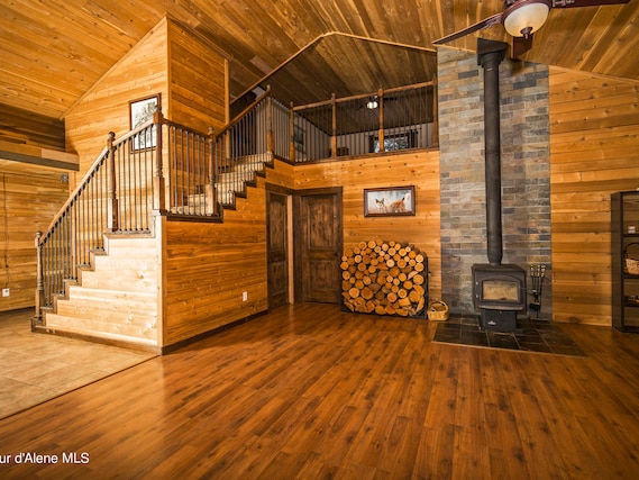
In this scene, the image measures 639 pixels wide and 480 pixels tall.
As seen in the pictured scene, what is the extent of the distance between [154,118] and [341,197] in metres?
3.15

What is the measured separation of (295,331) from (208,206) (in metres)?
2.01

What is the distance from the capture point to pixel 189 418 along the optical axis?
7.45ft

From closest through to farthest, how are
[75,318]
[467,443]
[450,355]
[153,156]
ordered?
[467,443]
[450,355]
[75,318]
[153,156]

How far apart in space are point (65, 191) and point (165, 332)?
199 inches

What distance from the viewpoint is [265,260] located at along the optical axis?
518cm

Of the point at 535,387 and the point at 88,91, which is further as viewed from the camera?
the point at 88,91

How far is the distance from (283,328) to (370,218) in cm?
236

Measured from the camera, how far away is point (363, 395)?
253 cm

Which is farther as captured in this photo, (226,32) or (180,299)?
(226,32)

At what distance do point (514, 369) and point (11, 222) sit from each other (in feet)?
26.2

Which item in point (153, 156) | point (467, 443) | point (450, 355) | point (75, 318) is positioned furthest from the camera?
point (153, 156)

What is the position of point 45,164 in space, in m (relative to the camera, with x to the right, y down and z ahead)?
(-4.39, -1.21, 5.47)

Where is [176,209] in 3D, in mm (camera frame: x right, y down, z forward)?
(-1652, -353, 3903)

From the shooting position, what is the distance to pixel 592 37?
3472 mm

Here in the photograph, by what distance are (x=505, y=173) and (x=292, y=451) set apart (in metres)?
4.52

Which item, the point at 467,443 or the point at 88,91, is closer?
the point at 467,443

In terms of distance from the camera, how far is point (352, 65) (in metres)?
6.23

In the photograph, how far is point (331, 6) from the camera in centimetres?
457

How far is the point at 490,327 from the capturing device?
407 cm

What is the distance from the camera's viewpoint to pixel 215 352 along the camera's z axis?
3.56 m

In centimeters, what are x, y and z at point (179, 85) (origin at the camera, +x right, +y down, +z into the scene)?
(-209, -230, 502)

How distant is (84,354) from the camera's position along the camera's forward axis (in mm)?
3594
